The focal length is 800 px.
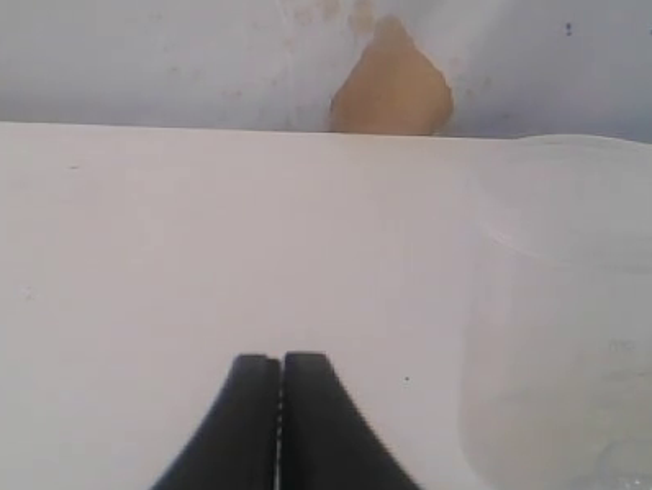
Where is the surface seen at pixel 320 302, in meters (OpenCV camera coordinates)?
(-0.004, 0.035, 0.501)

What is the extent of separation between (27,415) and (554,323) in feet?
0.85

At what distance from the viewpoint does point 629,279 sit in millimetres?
298

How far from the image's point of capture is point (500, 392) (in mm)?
351

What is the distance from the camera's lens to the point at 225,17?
70.1 centimetres

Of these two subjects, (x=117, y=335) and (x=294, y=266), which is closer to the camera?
(x=117, y=335)

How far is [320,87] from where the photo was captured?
0.73 meters

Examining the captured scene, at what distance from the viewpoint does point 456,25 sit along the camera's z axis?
2.297ft

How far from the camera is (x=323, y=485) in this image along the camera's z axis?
0.271 ft

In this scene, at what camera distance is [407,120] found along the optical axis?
0.75m

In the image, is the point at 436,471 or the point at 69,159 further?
the point at 69,159

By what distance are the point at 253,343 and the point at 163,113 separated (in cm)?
35.9

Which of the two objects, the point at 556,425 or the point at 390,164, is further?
the point at 390,164

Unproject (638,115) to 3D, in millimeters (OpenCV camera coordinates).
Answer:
(277, -117, 741)

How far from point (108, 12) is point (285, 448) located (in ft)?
2.21

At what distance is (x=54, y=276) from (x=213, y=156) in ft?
0.68

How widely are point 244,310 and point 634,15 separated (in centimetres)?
43.6

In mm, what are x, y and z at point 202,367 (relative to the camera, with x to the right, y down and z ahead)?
(-68, 67, 443)

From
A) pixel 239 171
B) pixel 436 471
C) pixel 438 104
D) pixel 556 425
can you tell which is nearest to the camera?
pixel 556 425

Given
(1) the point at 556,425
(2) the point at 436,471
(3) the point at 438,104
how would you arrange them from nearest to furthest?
(1) the point at 556,425 → (2) the point at 436,471 → (3) the point at 438,104

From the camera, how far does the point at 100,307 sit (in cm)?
48.8

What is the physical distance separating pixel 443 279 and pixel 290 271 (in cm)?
9.8

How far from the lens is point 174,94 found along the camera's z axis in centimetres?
74.1
